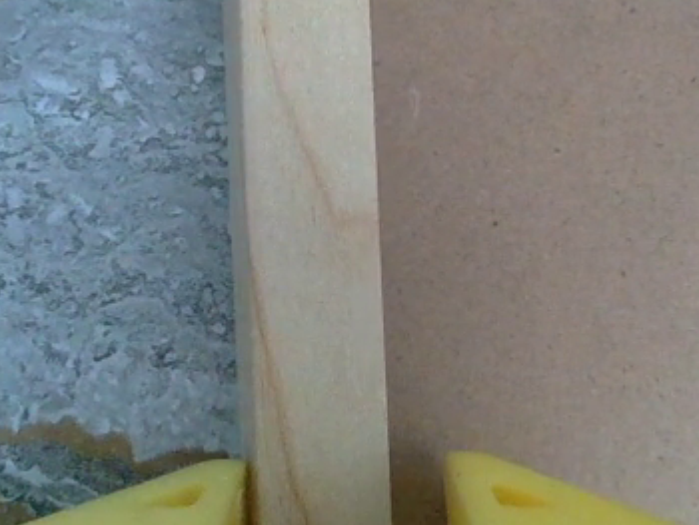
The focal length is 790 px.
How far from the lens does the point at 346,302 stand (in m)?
0.09

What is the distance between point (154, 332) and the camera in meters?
0.10

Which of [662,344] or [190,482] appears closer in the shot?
[190,482]

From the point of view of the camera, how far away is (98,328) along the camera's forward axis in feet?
0.31

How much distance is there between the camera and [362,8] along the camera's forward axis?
8.6 cm

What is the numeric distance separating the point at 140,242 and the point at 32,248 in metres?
0.01

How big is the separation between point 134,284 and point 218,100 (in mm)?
25

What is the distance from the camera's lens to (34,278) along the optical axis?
0.09m

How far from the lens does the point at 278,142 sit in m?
0.09

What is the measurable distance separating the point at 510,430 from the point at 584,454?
0.038 ft

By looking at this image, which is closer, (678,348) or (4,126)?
(4,126)

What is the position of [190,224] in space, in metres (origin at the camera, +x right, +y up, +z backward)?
(-0.020, 0.005, -0.098)

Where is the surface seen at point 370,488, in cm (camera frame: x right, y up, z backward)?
(0.2, -2.5, -8.9)

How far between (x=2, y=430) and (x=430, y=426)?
0.174 ft

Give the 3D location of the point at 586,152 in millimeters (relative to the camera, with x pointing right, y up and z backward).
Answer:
(33, 15, -109)

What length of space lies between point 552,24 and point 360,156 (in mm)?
39

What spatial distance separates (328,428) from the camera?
0.288ft

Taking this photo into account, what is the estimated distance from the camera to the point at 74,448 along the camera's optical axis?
0.10 metres

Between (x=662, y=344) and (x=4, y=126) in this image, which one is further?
(x=662, y=344)

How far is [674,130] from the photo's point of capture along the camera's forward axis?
0.367ft
